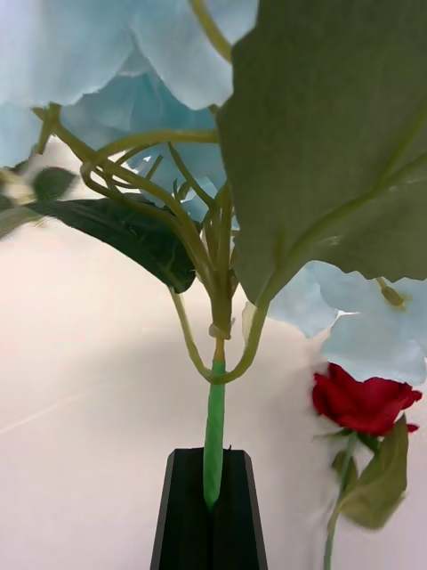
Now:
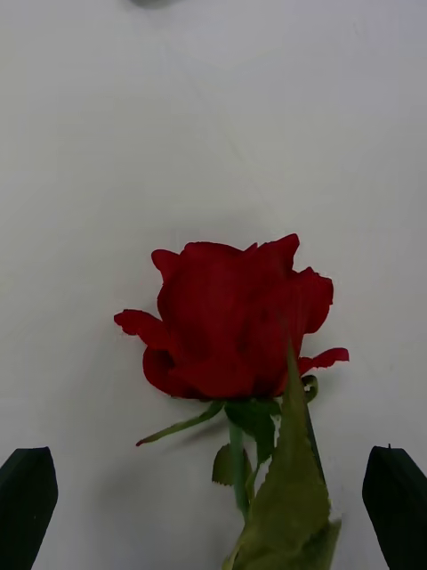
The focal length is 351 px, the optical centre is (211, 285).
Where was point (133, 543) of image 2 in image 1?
[289, 480]
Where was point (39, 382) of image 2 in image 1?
[263, 392]
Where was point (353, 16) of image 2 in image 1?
out of view
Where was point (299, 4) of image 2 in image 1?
out of view
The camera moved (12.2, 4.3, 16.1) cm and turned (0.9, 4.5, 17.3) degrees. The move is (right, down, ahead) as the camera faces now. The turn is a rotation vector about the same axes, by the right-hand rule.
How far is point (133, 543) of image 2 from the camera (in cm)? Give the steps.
In image 1: (289, 480)
Lens distortion: too large to triangulate
Estimated depth ~ 14.0 cm
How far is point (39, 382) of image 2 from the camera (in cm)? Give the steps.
In image 1: (263, 392)
Lens distortion: small
Corrected for the turn = (263, 392) rotated by (-0.9, -4.5, -17.3) degrees = (266, 381)
Shift in x = 266 - 39 = 227 px
Pixels from centre = 266 - 211 = 55 px
Depth = (focal length * move right - pixels from centre * move ahead) / shift = (351 * 12.2 - 55 * 16.1) / 227 = (4282.2 - 885.5) / 227 = 3396.7 / 227 = 15.0 cm
